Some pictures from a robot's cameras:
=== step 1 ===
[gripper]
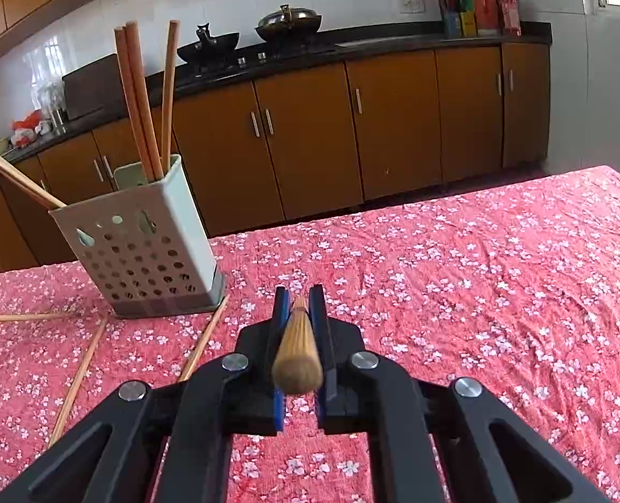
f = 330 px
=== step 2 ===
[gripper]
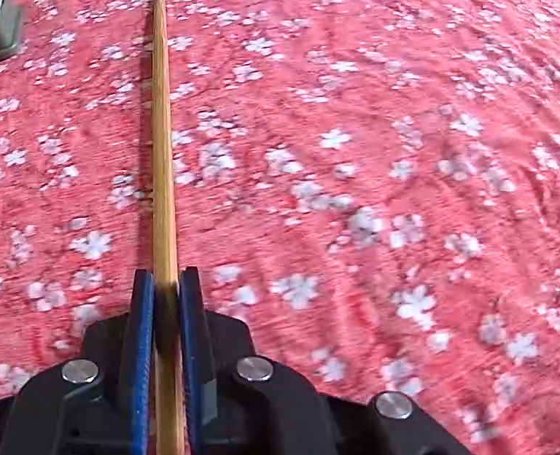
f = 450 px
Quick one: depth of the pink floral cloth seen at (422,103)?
Roughly 0.17 m.
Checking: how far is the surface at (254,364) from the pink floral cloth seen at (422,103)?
Roughly 0.13 m.
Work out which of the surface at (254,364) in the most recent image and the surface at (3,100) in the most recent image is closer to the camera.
The surface at (254,364) in the most recent image.
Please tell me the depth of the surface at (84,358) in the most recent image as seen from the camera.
Roughly 0.08 m.
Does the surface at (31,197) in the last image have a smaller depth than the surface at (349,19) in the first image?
Yes.
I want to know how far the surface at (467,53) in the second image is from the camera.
Roughly 0.19 m.
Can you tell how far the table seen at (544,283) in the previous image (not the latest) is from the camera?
Roughly 0.26 m.
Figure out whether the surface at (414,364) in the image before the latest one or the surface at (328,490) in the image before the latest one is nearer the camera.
The surface at (328,490) in the image before the latest one.
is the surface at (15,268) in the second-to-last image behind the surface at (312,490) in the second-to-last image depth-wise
Yes.
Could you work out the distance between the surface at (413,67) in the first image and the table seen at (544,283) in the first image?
Roughly 1.25 m.
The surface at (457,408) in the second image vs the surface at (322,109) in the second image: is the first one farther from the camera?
No.
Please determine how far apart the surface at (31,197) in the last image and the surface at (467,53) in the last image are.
Roughly 0.20 m.
